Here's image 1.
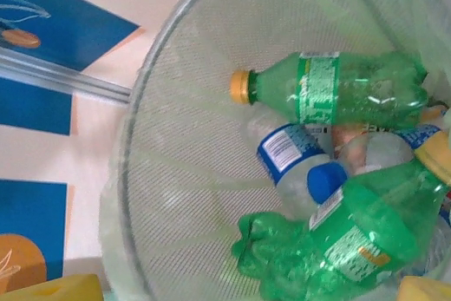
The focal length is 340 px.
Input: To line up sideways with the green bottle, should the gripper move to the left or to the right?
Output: Right.
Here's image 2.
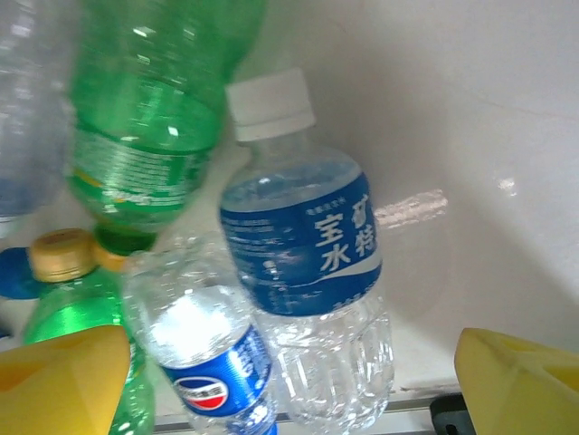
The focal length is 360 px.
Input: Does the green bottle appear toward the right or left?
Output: Left.
